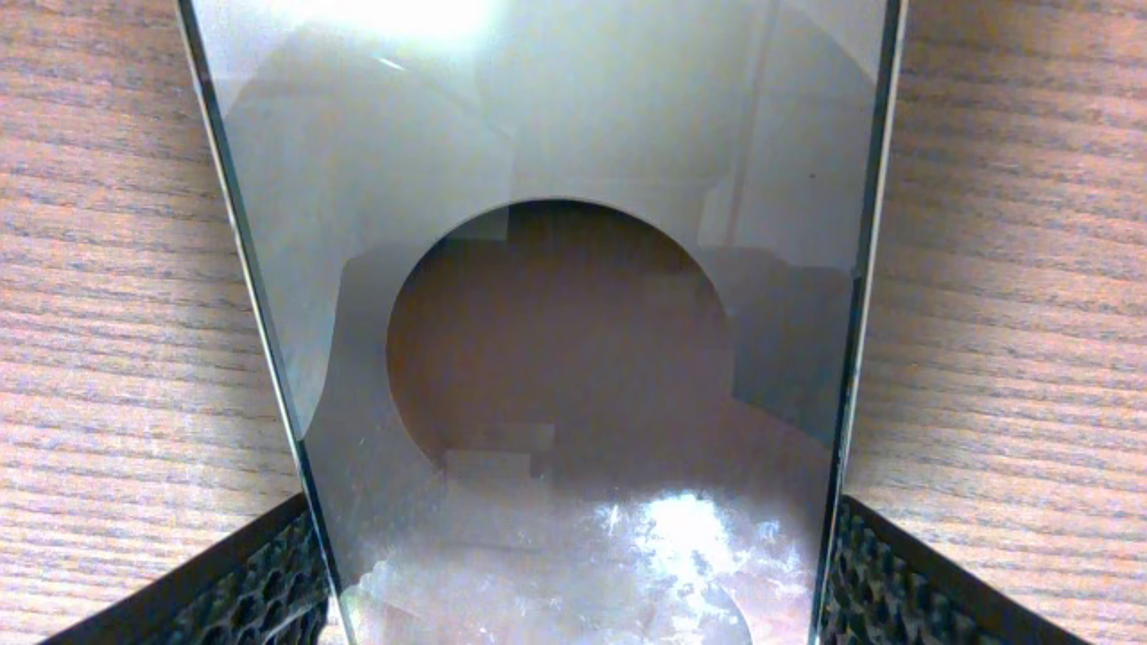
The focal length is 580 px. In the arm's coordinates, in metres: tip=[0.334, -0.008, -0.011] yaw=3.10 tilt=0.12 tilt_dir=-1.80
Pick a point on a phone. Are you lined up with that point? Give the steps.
Phone: at (551, 187)
Spot straight below the gripper: (572, 529)
Offset right in the image ≈ -0.003 m
Offset up in the image ≈ 0.055 m
Image right, in the arm's axes = (cos(yaw), sin(yaw)) = (cos(3.10), sin(3.10)) = (-0.999, 0.042)
Image up, in the arm's axes = (-sin(yaw), cos(yaw)) = (-0.042, -0.999)
Move = offset right · image right + offset up · image up = -0.003 · (-0.999, 0.042) + 0.055 · (-0.042, -0.999) = (0.001, -0.055) m
New position = tip + move = (0.334, -0.008) + (0.001, -0.055) = (0.335, -0.063) m
Length of the move = √(0.001² + (-0.055)²) = 0.055 m
Lined up (within 0.02 m)? 0.055 ≥ 0.02, so no
